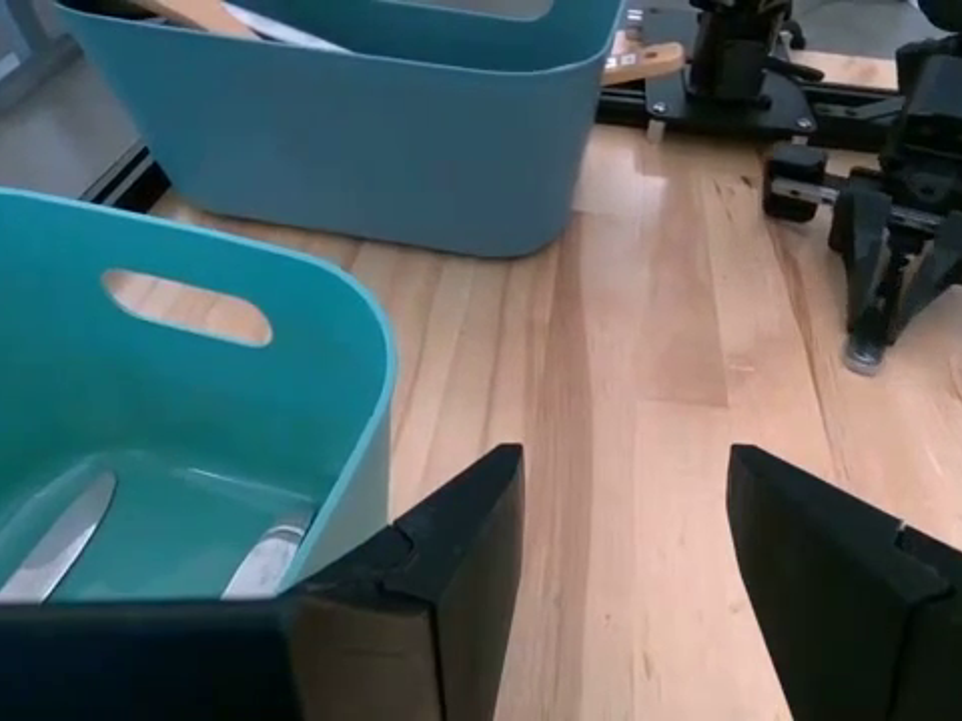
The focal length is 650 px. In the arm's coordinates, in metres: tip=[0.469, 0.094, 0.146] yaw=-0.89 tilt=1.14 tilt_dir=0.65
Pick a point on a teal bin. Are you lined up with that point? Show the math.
Teal bin: pixel (407, 141)
Where the gripper would land if it went straight down: below the image
Gap right in the image ≈ -0.086 m
Gap up in the image ≈ 0.233 m
Image right, in the arm's axes = (cos(yaw), sin(yaw)) = (cos(-0.89), sin(-0.89)) = (0.629, -0.777)
Image up, in the arm's axes = (-sin(yaw), cos(yaw)) = (0.777, 0.629)
Move = gap right × image right + gap up × image up = -0.086 × (0.629, -0.777) + 0.233 × (0.777, 0.629) = (0.127, 0.213) m
New position = tip + move = (0.469, 0.094) + (0.127, 0.213) = (0.596, 0.307) m
Distance to move = √(0.127² + 0.213²) = 0.248 m
Lined up (within 0.02 m)? 0.248 ≥ 0.02, so no
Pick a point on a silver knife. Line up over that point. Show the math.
Silver knife: pixel (41, 571)
Where the gripper would land if it went straight down: below the image
Gap right in the image ≈ -0.194 m
Gap up in the image ≈ 0.049 m
Image right, in the arm's axes = (cos(yaw), sin(yaw)) = (cos(-0.89), sin(-0.89)) = (0.629, -0.777)
Image up, in the arm's axes = (-sin(yaw), cos(yaw)) = (0.777, 0.629)
Move = gap right × image right + gap up × image up = -0.194 × (0.629, -0.777) + 0.049 × (0.777, 0.629) = (-0.084, 0.182) m
New position = tip + move = (0.469, 0.094) + (-0.084, 0.182) = (0.385, 0.276) m
Distance to move = √((-0.084)² + 0.182²) = 0.200 m
Lined up already (within 0.02 m)? 0.200 ≥ 0.02, so no
